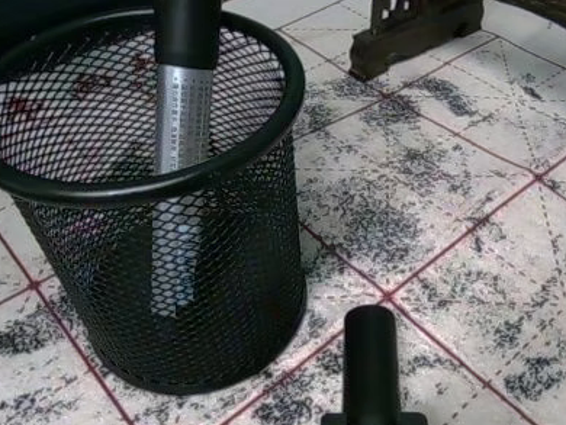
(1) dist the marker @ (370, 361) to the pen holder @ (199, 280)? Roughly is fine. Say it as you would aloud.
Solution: Five centimetres.
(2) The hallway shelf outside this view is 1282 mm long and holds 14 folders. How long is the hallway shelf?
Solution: The hallway shelf is 1282 mm long.
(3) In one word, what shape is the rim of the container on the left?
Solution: Round
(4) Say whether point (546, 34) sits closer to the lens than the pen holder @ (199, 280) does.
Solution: No.
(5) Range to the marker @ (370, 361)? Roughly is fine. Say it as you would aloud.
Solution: Sixteen centimetres.
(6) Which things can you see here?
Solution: mesh pen holder, marker, patterned surface, dark carved wooden piece
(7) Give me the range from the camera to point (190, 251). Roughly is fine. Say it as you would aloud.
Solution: Fifteen centimetres.
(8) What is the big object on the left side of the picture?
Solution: a black mesh pen holder
